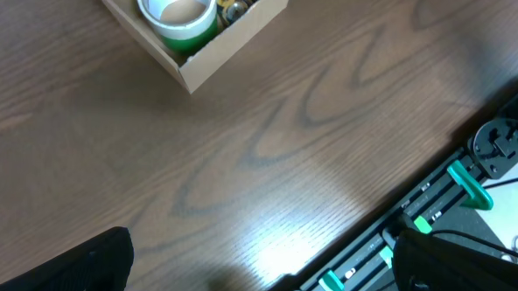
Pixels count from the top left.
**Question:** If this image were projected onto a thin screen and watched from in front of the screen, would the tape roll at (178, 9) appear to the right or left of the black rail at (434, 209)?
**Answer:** left

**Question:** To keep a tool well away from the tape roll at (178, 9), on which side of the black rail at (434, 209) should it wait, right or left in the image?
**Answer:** right

